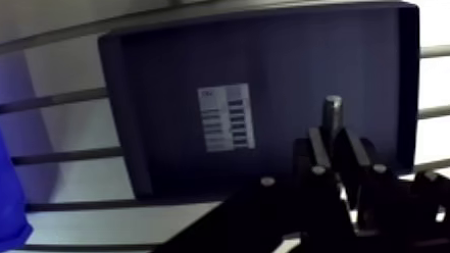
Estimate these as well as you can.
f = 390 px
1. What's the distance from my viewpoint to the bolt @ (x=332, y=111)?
17.0 centimetres.
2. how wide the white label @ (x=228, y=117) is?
3.5 centimetres.
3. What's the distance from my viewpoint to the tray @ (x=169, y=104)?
27.6 centimetres.
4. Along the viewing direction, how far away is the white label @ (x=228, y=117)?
28.1 centimetres.
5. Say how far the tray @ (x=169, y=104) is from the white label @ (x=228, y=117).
4.3 centimetres.
